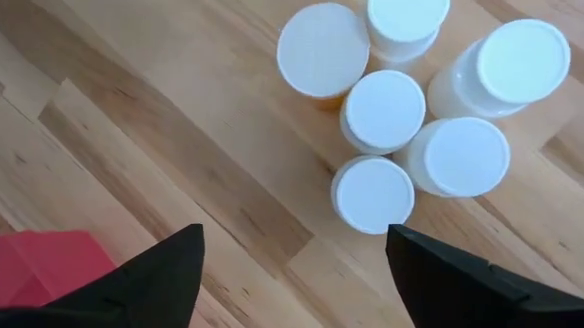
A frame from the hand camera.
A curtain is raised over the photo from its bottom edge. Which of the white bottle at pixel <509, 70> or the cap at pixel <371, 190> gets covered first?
the cap

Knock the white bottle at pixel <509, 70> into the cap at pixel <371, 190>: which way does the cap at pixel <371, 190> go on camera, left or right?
left

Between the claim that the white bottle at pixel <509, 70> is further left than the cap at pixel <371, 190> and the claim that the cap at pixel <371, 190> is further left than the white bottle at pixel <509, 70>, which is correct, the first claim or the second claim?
the second claim

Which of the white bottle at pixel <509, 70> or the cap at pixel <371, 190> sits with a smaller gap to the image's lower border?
the cap

